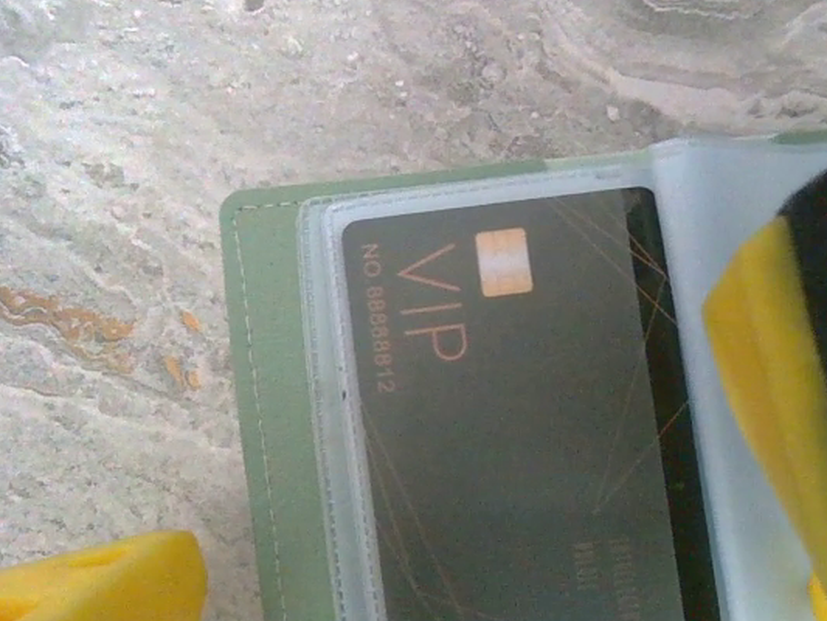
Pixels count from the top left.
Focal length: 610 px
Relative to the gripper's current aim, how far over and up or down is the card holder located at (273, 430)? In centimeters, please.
4.0 cm left and 1.2 cm up, roughly.
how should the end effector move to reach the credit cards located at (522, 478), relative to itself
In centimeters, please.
Go 0.2 cm right, 0.9 cm up and 1.0 cm forward.
